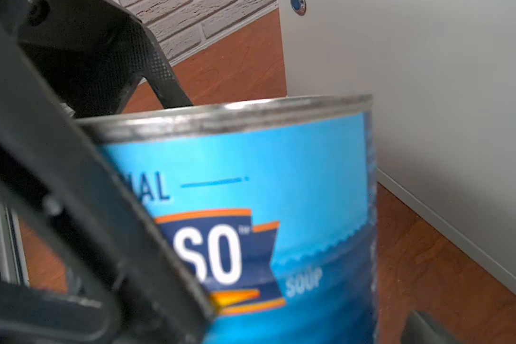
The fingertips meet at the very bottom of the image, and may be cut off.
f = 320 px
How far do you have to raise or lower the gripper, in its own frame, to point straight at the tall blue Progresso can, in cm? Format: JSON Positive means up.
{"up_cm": 6}
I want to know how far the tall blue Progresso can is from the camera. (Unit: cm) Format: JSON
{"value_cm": 5}
